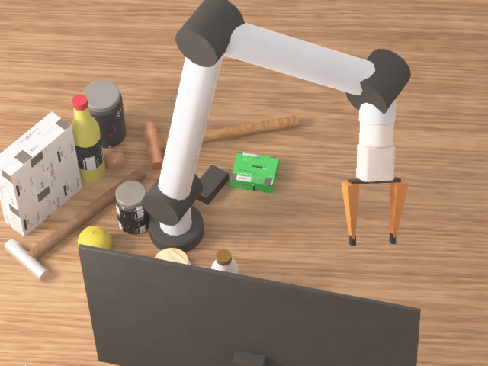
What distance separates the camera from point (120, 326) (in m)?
3.360

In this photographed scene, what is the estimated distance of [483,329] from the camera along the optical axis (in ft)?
12.011

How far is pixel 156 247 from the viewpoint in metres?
3.808

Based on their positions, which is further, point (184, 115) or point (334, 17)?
point (334, 17)

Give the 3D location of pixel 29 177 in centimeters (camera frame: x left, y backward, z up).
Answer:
(42.6, -372.6, 1.1)

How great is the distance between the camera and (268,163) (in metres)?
3.893

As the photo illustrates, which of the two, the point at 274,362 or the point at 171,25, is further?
the point at 171,25

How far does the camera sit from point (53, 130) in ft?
12.260

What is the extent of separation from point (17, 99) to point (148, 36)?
328 millimetres

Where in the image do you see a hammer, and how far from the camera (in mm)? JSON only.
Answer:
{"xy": [214, 135], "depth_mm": 3950}

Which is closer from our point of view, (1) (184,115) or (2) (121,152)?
(1) (184,115)

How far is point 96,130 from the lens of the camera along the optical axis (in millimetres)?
3812

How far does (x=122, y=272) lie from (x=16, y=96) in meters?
0.958

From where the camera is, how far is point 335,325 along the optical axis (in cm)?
318.0

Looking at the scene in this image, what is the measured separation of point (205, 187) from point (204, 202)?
0.099 feet

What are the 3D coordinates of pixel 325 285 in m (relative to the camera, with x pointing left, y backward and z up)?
(-0.162, -3.737, -0.204)

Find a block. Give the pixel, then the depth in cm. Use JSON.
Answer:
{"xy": [212, 183], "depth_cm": 386.9}

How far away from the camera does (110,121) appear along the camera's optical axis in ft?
12.781

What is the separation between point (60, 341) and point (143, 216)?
0.309 m
